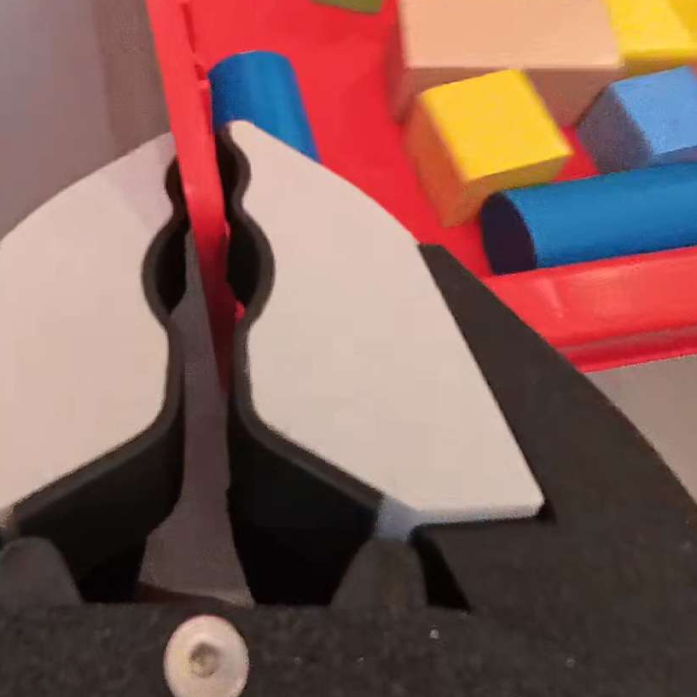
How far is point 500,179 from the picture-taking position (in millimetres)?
182

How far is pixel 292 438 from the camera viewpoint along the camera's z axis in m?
0.073

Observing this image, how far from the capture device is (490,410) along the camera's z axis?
8.0cm

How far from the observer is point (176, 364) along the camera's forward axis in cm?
7.7

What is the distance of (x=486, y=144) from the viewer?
0.593ft

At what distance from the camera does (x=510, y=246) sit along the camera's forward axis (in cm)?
18.5

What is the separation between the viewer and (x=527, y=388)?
0.270ft

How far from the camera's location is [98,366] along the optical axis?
0.076 m

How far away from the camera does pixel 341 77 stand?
0.691 feet
